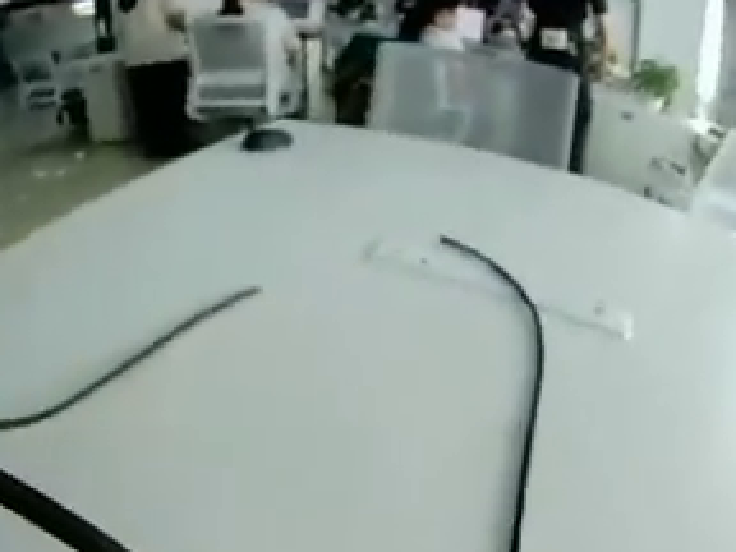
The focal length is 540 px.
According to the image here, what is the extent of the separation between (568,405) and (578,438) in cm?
3.8

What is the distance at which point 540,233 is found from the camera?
29.18 inches

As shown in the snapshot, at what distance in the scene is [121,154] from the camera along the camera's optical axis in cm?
351.4

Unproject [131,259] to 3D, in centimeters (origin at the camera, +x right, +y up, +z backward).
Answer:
(-26.8, 2.6, -58.4)

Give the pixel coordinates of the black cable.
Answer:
(62, 520)

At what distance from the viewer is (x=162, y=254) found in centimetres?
59.6

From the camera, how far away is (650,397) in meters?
0.444

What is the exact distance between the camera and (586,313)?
1.838 ft

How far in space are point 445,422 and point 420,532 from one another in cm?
10.2

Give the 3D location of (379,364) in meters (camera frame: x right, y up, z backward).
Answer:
(0.010, -0.071, -0.442)

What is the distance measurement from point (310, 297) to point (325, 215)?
218 mm

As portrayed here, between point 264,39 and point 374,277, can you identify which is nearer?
point 374,277

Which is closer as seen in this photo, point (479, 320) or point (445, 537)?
point (445, 537)

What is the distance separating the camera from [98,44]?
4.489m

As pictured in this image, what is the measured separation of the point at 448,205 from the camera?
2.593 feet

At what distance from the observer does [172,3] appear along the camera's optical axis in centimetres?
320.0

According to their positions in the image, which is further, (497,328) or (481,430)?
(497,328)

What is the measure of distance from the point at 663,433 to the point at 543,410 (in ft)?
0.386
